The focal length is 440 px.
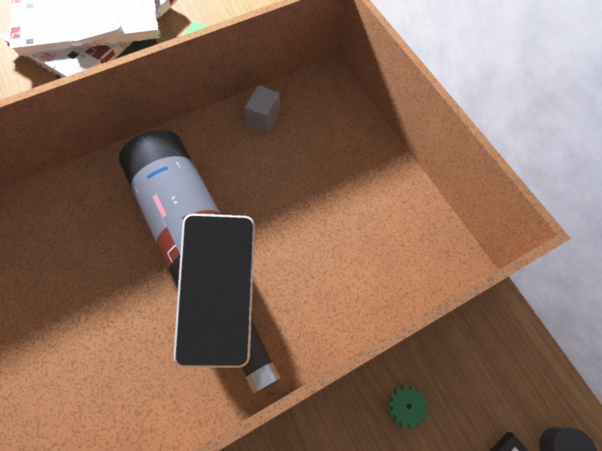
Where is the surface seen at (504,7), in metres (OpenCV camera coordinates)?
(0.343, -0.369, 0.734)

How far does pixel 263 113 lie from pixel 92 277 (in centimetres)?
28.1

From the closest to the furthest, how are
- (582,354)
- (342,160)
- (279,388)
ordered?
1. (279,388)
2. (342,160)
3. (582,354)

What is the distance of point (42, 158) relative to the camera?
0.527 meters

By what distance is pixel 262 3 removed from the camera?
2.246 ft

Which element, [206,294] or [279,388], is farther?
[279,388]

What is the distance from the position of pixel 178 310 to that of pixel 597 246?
73.2 cm

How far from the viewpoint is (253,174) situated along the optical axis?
1.831ft

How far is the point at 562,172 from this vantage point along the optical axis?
0.768 meters

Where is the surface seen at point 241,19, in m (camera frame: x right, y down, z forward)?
(-0.069, -0.239, 0.505)

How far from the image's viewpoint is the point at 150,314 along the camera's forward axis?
18.96 inches

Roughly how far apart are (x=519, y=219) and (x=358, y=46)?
0.306 m

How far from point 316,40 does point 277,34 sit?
0.230 ft

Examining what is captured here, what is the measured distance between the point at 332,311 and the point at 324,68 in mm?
355

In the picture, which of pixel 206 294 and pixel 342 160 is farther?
pixel 342 160

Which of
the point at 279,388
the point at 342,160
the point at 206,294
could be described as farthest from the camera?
the point at 342,160

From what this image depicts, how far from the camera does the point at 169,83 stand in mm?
529

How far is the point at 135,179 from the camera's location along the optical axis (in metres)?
0.476

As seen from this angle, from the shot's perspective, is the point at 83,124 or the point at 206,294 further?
the point at 83,124

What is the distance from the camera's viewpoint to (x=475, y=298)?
1.673 feet

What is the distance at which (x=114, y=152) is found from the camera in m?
0.561

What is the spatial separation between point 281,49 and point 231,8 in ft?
0.543

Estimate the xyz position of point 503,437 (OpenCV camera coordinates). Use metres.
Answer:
(0.209, 0.218, 0.447)
